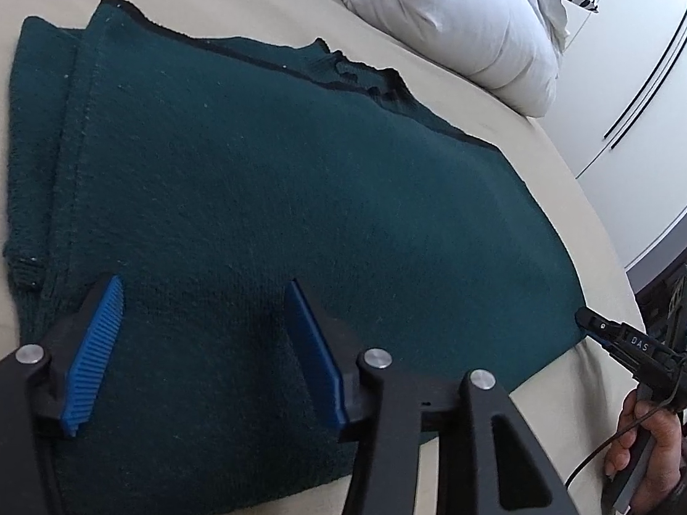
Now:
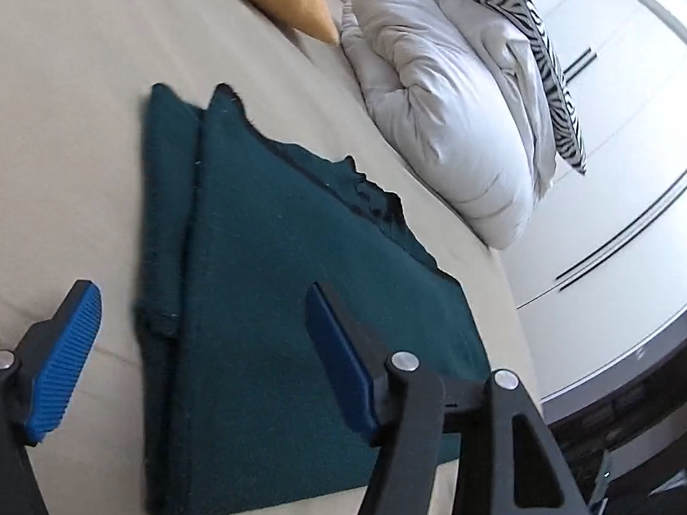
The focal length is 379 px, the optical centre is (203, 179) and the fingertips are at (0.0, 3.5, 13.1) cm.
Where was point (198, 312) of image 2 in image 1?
[67, 248]
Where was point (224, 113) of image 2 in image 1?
[108, 21]
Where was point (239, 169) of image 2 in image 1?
[135, 68]
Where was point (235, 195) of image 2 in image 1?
[121, 91]
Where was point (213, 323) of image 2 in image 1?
[93, 259]
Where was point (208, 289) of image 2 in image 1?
[83, 215]
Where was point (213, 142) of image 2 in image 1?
[92, 49]
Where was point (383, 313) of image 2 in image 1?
[394, 197]
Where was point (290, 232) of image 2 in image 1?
[226, 122]
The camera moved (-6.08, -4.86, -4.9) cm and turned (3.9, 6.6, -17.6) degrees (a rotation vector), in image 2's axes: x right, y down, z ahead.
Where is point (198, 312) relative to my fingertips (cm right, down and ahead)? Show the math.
In image 1: (67, 248)
Lens distortion: small
Corrected for the turn = (67, 248) rotated by (-3.9, -6.6, 17.6) degrees = (-6, 225)
Shift in x = -6 - 198 = -204 px
Pixels from centre = -6 - 203 = -209 px
Depth = (focal length × move right - pixels from centre × move ahead) / shift = (379 × (-6.08) - (-209) × (-4.9)) / (-204) = (-2304.32 - 1024.1) / (-204) = -3328.42 / (-204) = 16.3 cm
Right of the camera ≈ -0.2 cm
Down from the camera ≈ 6.0 cm
Offset = (right, down, depth) - fingertips = (-0.2, 6.0, 16.3) - (0.0, 3.5, 13.1) = (-0.2, 2.5, 3.2) cm
Would the fingertips close on that exact spot? no
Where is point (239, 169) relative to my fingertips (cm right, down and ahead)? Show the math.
In image 1: (135, 68)
Lens distortion: small
Corrected for the turn = (135, 68) rotated by (-3.9, -6.6, 17.6) degrees = (125, 71)
Shift in x = 125 - 239 = -114 px
Pixels from centre = 125 - 203 = -78 px
Depth = (focal length × move right - pixels from centre × move ahead) / shift = (379 × (-6.08) - (-78) × (-4.9)) / (-114) = (-2304.32 - 382.2) / (-114) = -2686.52 / (-114) = 23.6 cm
Right of the camera = (x - centre x) × depth / focal length = (239 - 203) × 23.6 / 379 = 2.2 cm
Down from the camera = (y - centre y) × depth / focal length = (169 - 179) × 23.6 / 379 = -0.6 cm
Offset = (right, down, depth) - fingertips = (2.2, -0.6, 23.6) - (0.0, 3.5, 13.1) = (2.2, -4.1, 10.5) cm
Would the fingertips close on that exact spot? no
